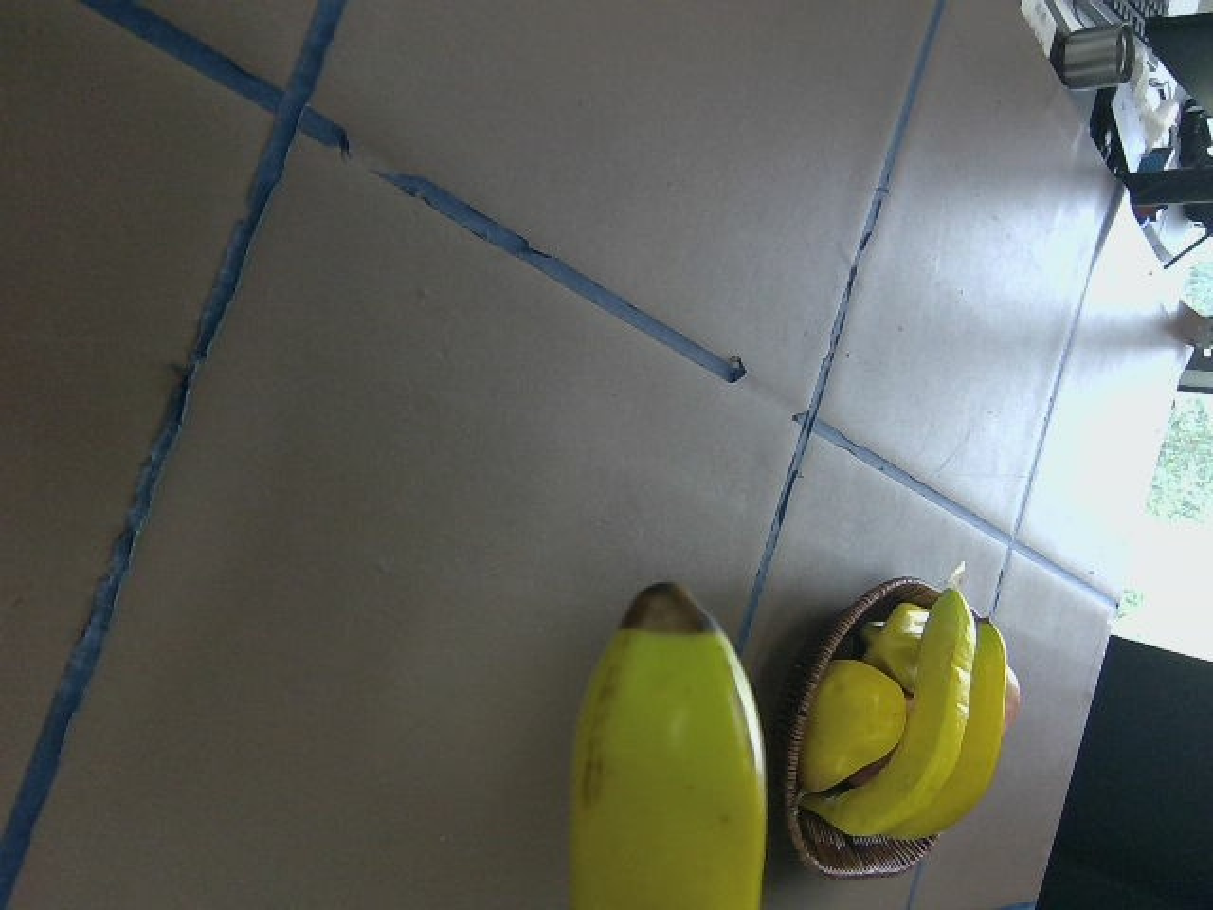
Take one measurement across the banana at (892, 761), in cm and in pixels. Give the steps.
Actual size ≈ 15.8 cm
Edge pixels: (845, 831), (973, 643)
Apparent size = √((973 - 845)² + (831 - 643)²) = 227 px
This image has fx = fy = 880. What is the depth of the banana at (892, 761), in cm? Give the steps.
Depth = focal length · actual size / apparent size = 880 · 15.8 / 227 = 61.3 cm
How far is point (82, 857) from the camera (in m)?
0.33
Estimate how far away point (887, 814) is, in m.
0.60
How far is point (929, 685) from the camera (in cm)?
60.6
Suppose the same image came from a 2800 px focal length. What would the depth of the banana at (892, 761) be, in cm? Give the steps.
Depth = focal length · actual size / apparent size = 2800 · 15.8 / 227 = 194.9 cm
